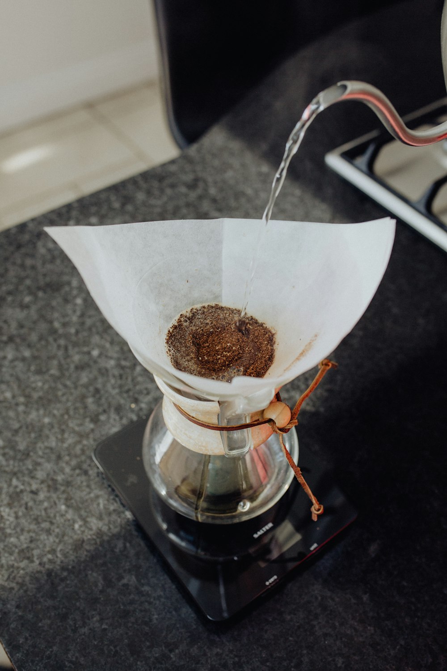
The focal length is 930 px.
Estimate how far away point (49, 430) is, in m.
0.83
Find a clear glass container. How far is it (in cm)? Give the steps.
Pixel: (217, 476)
Edge pixels: (144, 465), (288, 485)
Apparent size = sqrt((288 - 144)**2 + (485 - 465)**2) = 145 px
Physical size ~ 11.6 cm
Depth = focal length * physical size / apparent size = 930 * 11.6 / 145 = 74.4 cm
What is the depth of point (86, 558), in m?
0.75
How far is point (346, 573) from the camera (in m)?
0.75
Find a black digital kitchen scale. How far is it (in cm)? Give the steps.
Pixel: (234, 545)
Edge pixels: (97, 465), (314, 554)
Apparent size = sqrt((314 - 97)**2 + (554 - 465)**2) = 235 px
Physical size ~ 19.0 cm
Depth = focal length * physical size / apparent size = 930 * 19.0 / 235 = 75.2 cm
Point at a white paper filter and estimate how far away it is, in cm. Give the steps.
Pixel: (217, 271)
Edge pixels: (86, 282), (375, 287)
Apparent size = sqrt((375 - 86)**2 + (287 - 282)**2) = 289 px
Physical size ~ 21.3 cm
Depth = focal length * physical size / apparent size = 930 * 21.3 / 289 = 68.5 cm
